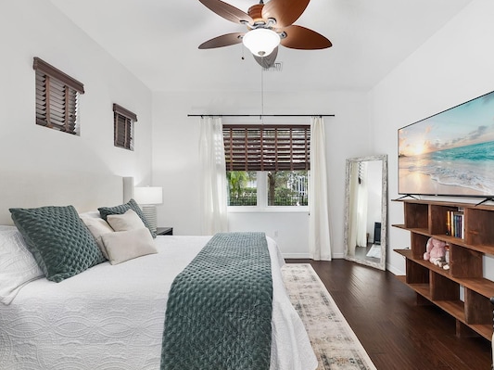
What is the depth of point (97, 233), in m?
2.416
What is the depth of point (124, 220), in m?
2.652
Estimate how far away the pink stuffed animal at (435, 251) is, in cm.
292.8
